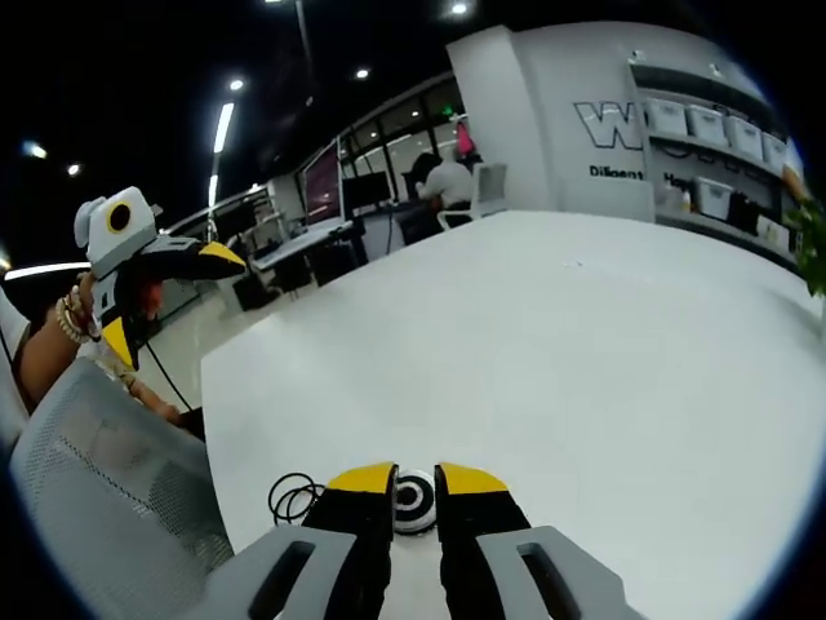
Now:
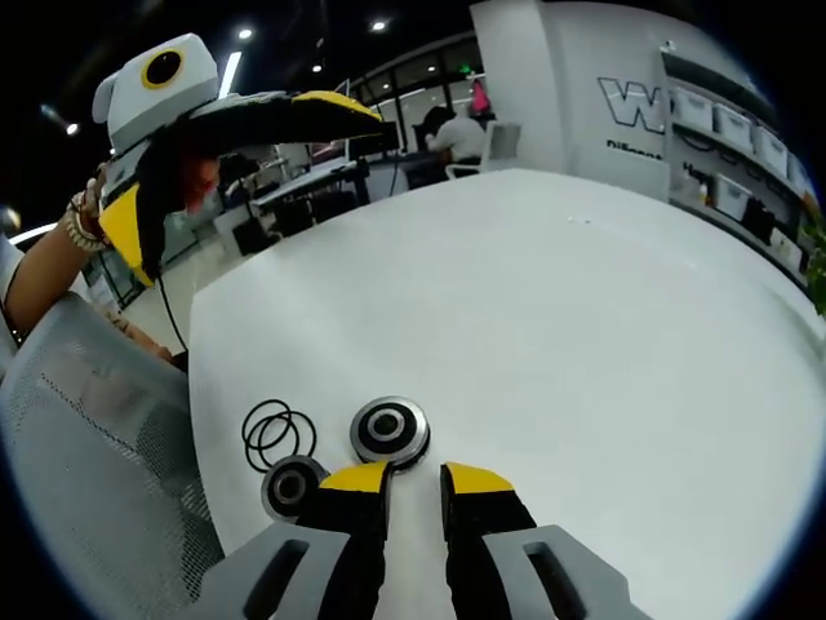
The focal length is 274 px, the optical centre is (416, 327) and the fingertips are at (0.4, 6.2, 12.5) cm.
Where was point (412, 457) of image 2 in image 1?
[430, 524]
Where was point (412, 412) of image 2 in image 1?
[428, 483]
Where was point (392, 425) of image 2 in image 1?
[412, 496]
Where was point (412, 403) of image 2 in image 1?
[428, 475]
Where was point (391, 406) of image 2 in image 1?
[412, 479]
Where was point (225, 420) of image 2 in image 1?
[243, 478]
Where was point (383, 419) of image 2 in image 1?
[405, 490]
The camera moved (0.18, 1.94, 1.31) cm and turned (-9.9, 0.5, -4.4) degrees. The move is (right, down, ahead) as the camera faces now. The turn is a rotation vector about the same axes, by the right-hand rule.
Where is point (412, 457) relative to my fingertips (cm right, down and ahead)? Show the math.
Same point in image 1: (430, 524)
Lens distortion: too large to triangulate
Depth by eye: about 12.5 cm
Right of the camera: about -0.2 cm
Down from the camera: about 6.4 cm
From the fingertips = (right, down, depth) - fingertips = (-0.2, 6.4, 12.5) - (0.4, 6.2, 12.5) = (-0.6, 0.2, 0.0) cm
Between the fingers? yes
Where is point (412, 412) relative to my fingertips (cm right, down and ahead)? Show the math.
Same point in image 1: (428, 483)
Lens distortion: too large to triangulate
Depth by eye: about 13.9 cm
Right of the camera: about -0.2 cm
Down from the camera: about 4.5 cm
From the fingertips = (right, down, depth) - fingertips = (-0.2, 4.5, 13.9) - (0.4, 6.2, 12.5) = (-0.6, -1.7, 1.4) cm
Between the fingers? maybe
